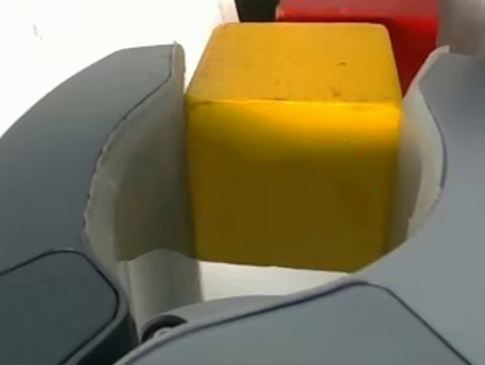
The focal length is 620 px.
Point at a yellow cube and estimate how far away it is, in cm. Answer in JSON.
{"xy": [291, 145], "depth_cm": 11.2}
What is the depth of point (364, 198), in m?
0.11
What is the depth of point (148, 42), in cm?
22.1
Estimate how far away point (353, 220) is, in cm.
11.6
